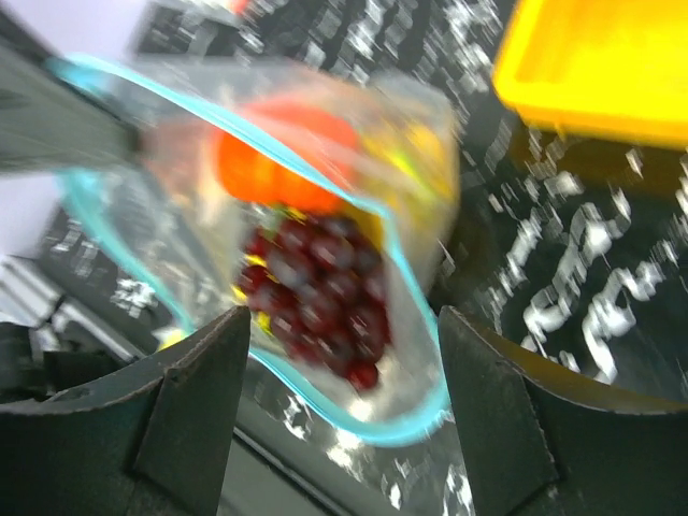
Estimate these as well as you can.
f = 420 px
Input: In the approach direction, what's the distance between the fingertips and the yellow tray near (586, 67)? Reply in plain English.
Output: That'd be 10.1 inches.
Input: Compared with the jaws, is the yellow tray near (586, 67) on the left or the right? Reply in plain English.
Output: Right, I think.
